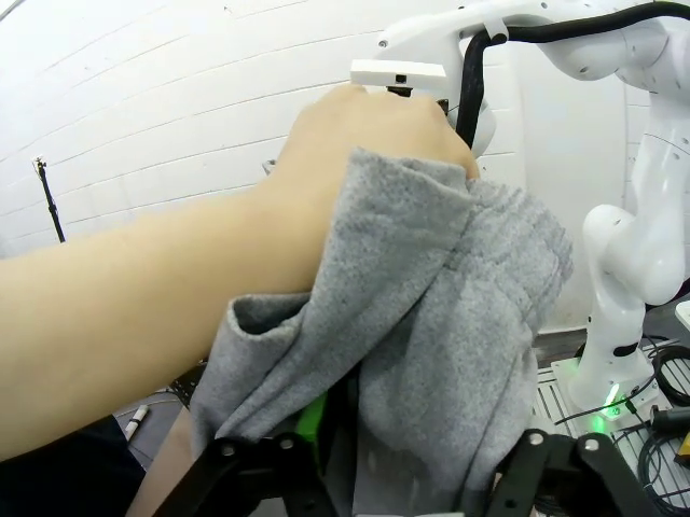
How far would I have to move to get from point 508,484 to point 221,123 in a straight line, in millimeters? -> 1805
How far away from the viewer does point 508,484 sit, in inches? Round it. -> 3
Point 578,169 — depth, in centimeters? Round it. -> 156
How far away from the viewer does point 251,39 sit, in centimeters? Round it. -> 149
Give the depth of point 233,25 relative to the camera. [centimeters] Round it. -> 146
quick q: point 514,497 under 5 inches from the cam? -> Yes.
